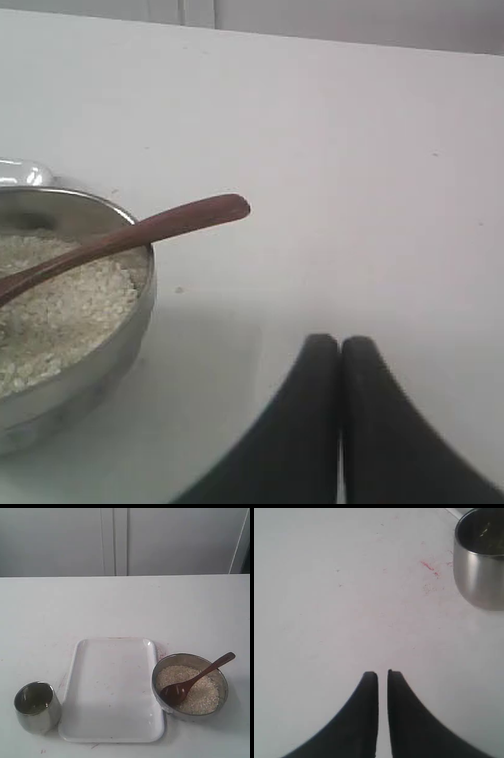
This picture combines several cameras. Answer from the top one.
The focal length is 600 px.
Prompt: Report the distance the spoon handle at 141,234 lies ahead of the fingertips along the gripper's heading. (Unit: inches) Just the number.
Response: 6.6

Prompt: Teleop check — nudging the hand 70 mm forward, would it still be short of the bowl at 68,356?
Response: Yes

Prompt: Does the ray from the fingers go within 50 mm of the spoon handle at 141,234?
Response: No

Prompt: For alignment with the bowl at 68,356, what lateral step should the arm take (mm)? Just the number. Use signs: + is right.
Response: -113

